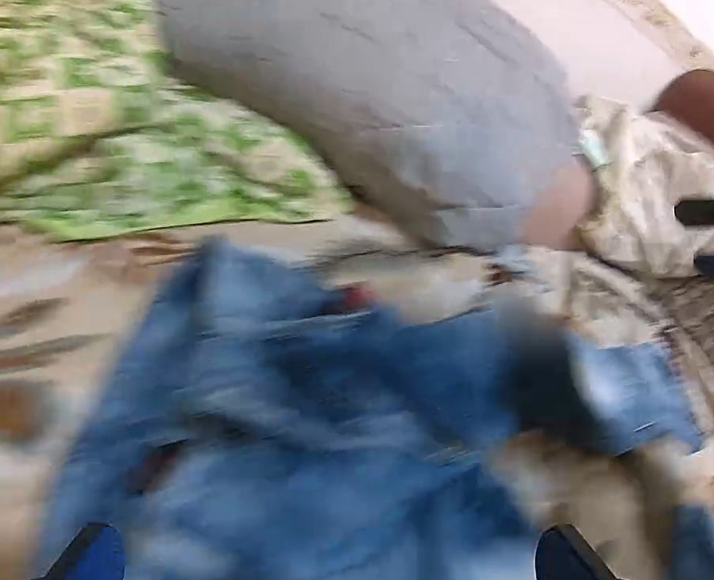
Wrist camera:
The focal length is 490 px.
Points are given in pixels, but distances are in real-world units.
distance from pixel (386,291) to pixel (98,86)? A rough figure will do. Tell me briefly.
~0.31 m
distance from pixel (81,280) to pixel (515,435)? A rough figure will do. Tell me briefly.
~0.34 m
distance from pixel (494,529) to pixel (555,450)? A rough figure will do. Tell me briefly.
~0.16 m
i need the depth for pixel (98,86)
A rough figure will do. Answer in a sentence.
I'd estimate 0.34 m.
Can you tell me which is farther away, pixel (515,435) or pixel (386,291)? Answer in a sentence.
It would be pixel (386,291).
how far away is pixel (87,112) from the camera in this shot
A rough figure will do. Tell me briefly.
0.34 m.
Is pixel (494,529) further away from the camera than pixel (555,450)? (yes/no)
No
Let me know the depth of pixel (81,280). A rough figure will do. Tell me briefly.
About 0.30 m from the camera.
